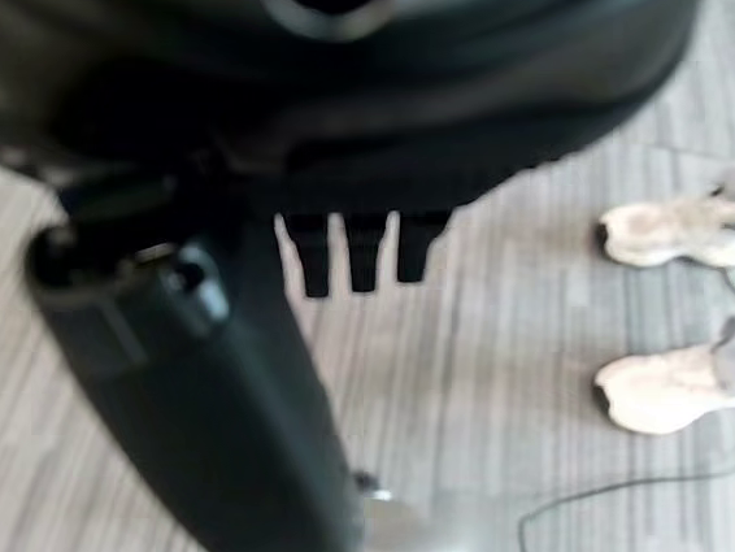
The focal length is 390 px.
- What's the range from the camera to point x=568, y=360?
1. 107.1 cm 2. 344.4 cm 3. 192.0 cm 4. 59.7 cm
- 4
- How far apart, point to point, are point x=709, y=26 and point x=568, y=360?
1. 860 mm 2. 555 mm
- 1
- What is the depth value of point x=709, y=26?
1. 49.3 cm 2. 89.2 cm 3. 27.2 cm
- 2
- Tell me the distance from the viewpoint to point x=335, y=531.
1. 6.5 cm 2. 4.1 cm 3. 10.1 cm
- 3
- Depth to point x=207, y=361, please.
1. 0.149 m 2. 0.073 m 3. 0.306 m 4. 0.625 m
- 2
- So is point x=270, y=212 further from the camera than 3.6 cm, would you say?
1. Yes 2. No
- 1
